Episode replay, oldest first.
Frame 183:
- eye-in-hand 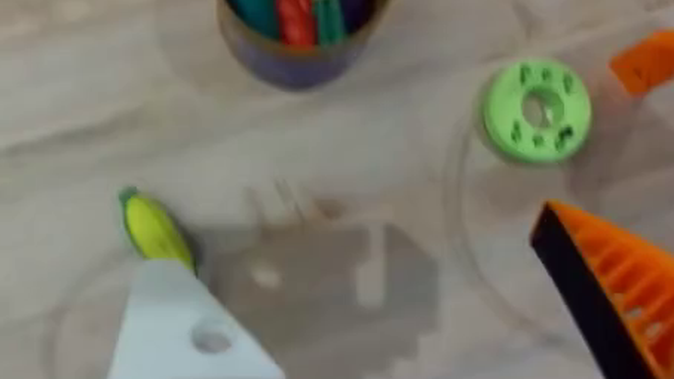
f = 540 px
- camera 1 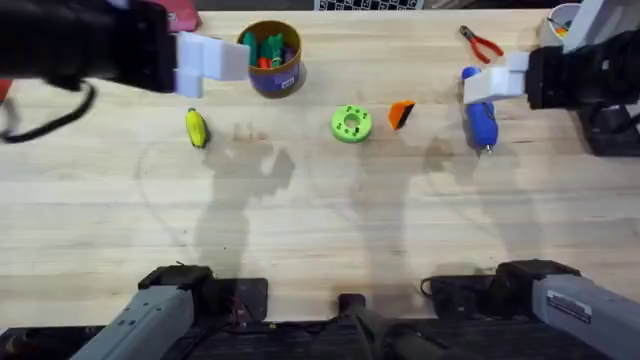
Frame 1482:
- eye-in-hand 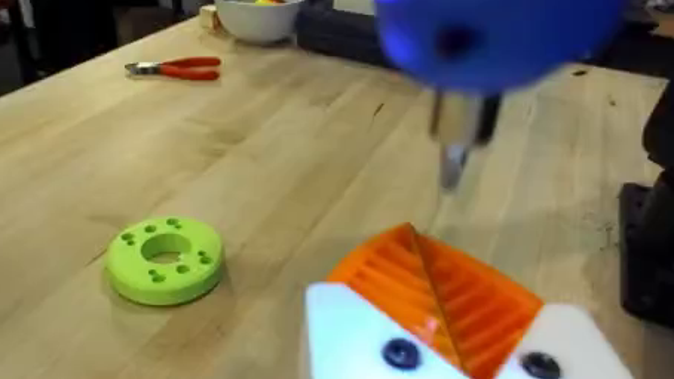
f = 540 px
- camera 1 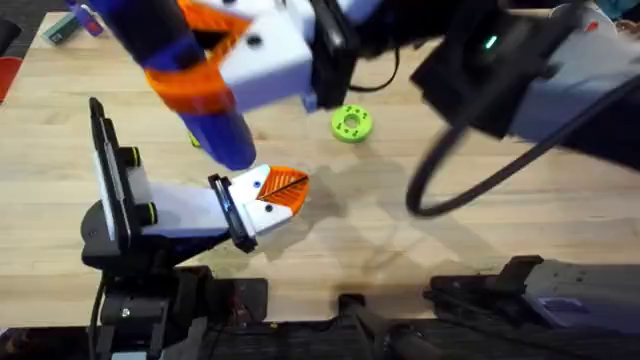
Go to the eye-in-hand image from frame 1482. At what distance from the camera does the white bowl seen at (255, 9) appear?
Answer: 81.4 cm
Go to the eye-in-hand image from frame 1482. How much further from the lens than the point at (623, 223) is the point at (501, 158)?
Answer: 9.9 cm
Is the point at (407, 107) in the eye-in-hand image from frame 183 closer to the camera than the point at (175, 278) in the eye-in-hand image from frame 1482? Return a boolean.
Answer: false
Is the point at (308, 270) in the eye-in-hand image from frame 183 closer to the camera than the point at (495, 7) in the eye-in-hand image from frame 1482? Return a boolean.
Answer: false
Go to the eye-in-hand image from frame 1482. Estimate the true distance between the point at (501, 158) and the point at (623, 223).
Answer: 14.2 cm
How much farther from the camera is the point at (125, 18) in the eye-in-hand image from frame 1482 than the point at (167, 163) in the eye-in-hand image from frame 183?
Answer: 171.1 cm
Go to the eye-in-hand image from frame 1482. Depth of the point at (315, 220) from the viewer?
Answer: 48.6 cm
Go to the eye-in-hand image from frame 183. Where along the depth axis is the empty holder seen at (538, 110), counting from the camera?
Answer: 53.6 cm
